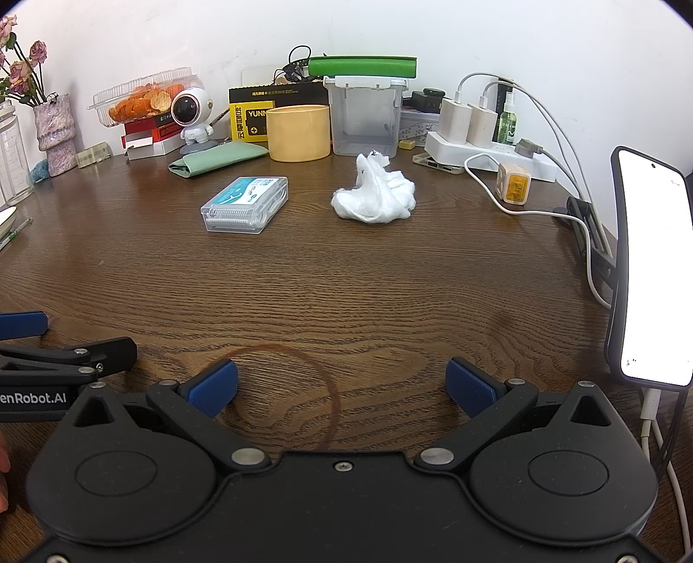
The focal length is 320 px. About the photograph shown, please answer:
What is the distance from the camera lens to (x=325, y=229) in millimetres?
261

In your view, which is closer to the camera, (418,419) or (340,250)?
(418,419)

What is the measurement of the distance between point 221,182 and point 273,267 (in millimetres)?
210

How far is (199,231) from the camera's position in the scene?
267 millimetres

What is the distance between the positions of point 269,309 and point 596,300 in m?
0.232

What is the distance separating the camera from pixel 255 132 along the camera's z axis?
518 mm

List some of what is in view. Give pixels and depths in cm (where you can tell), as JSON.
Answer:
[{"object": "brown ring stain", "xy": [286, 394]}, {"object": "crumpled white tissue", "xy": [376, 195], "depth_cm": 26.1}, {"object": "clear plastic container", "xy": [365, 117]}, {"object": "yellow cup", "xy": [298, 131], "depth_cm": 39.0}, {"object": "lit phone", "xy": [653, 276]}, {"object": "power strip", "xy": [494, 150], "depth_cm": 37.1}]

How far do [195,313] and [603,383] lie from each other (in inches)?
9.59

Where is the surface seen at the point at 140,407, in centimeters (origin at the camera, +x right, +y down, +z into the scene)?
(-5.3, 3.2, 6.9)

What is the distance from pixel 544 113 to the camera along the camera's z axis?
0.454 m

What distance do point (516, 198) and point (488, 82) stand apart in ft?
1.035

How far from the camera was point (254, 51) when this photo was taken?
488mm

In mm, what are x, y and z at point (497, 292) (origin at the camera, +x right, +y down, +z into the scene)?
(102, 5, 196)

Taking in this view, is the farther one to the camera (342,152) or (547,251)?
(342,152)

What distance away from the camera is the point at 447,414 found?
130 mm

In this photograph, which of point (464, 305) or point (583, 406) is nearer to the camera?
point (583, 406)

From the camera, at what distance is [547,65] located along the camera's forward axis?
1.315 ft

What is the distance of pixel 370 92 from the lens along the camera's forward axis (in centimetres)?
36.3
